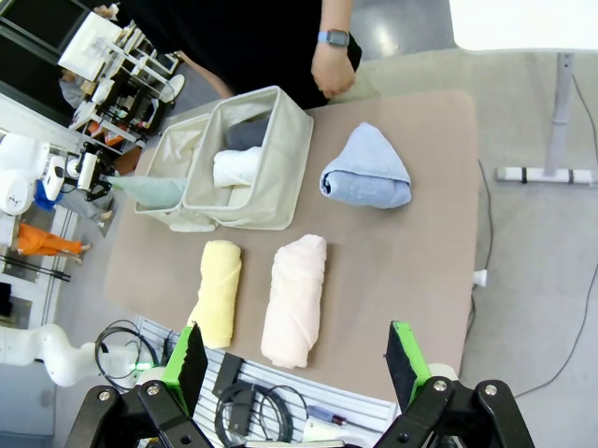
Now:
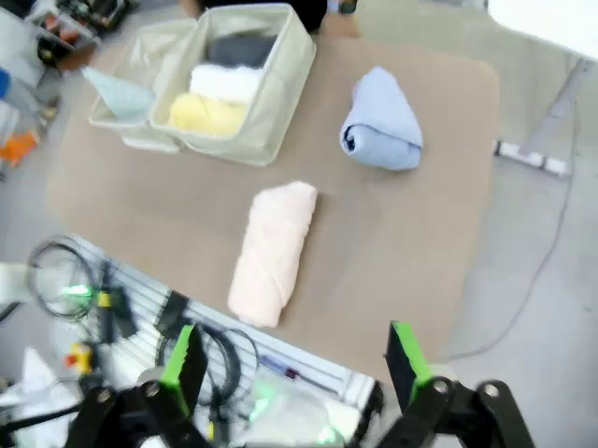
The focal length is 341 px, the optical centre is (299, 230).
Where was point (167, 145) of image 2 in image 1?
[204, 225]
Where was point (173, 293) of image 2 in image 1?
[225, 358]
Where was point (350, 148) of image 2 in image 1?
[328, 192]
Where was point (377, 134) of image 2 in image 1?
[354, 177]
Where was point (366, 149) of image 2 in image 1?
[344, 191]
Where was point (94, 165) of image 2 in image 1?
[146, 251]
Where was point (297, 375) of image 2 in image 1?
[344, 421]
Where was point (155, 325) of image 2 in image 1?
[212, 391]
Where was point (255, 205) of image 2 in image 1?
[275, 261]
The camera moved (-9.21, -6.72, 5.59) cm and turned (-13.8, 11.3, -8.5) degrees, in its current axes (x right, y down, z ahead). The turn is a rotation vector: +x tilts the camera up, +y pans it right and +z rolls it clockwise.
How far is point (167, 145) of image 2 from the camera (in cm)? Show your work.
Match in image 1: (204, 225)
Lens distortion: too large to triangulate
Depth: about 69.4 cm
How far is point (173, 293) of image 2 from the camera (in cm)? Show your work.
Match in image 1: (225, 358)
Lens distortion: too large to triangulate
Depth: about 80.5 cm
